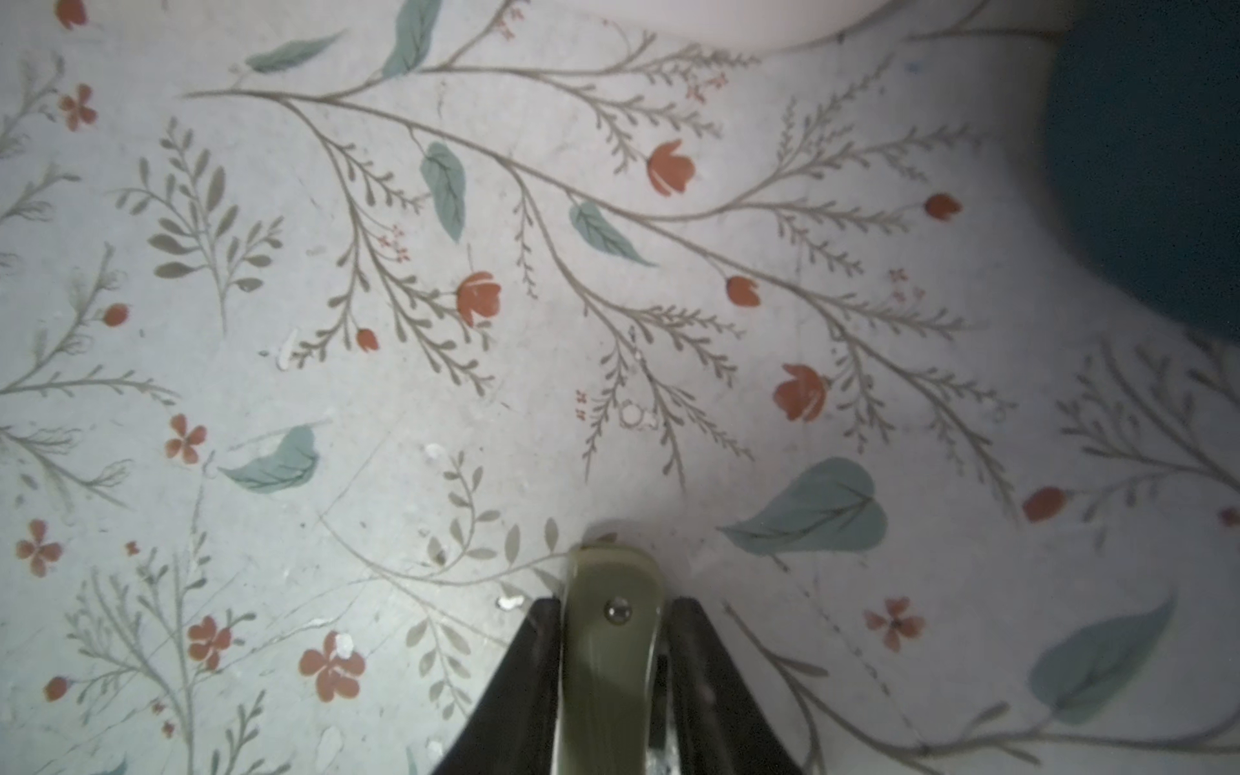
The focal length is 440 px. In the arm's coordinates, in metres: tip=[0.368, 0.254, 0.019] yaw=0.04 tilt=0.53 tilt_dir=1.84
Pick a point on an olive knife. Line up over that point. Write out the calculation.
Olive knife: at (614, 584)
Spot straight below the gripper: (616, 628)
Offset right in the image ≈ -0.001 m
Offset up in the image ≈ 0.011 m
Image right, in the arm's axes = (cos(yaw), sin(yaw)) = (cos(0.04), sin(0.04)) = (0.999, 0.040)
Image up, in the arm's axes = (-sin(yaw), cos(yaw)) = (-0.040, 0.999)
Move = offset right * image right + offset up * image up = -0.001 * (0.999, 0.040) + 0.011 * (-0.040, 0.999) = (-0.001, 0.011) m
New position = tip + move = (0.368, 0.254) + (-0.001, 0.011) = (0.367, 0.265) m
Distance to move = sqrt((-0.001)^2 + 0.011^2) = 0.011 m
Lined up to begin with (within 0.02 m)? 0.011 < 0.02, so yes
